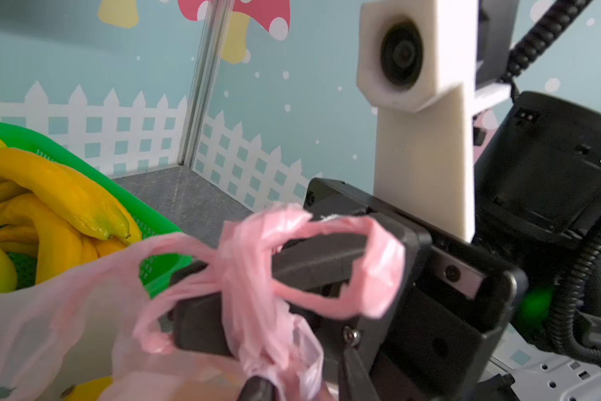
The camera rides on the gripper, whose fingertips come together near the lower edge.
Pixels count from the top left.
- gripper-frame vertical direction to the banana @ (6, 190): down
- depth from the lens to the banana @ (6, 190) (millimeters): 342
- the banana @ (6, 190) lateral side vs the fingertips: left
